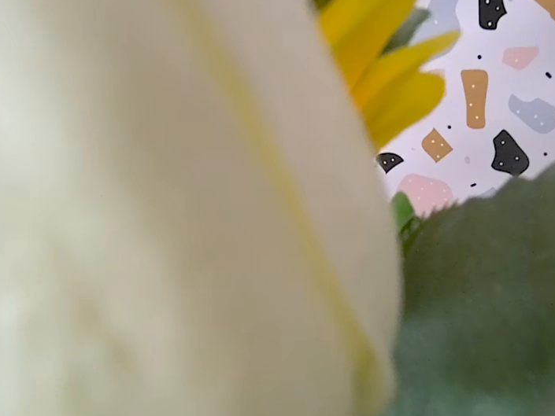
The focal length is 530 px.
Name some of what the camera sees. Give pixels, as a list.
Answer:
- cream bud (22, 187)

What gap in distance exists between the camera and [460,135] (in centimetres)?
44.2

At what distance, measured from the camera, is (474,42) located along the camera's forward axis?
0.393 m

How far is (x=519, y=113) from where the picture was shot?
406 millimetres

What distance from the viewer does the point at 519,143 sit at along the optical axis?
0.419m

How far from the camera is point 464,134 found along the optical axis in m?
0.440
